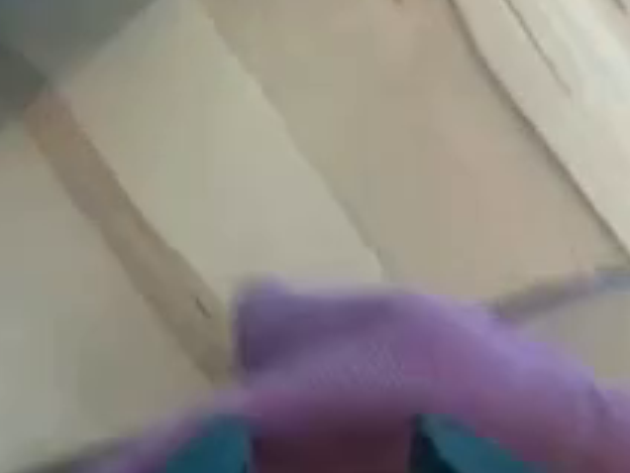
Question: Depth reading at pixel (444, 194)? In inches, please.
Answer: 10.3

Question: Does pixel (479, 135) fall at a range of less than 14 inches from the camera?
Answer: yes

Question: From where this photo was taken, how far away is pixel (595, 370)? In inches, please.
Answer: 10.2

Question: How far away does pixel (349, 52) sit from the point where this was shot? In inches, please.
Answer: 10.5

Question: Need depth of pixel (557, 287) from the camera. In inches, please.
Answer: 10.3

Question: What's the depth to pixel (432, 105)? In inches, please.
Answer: 10.5

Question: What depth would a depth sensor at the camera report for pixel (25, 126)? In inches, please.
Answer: 10.0

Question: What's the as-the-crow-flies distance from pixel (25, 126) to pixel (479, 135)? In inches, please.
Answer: 4.8

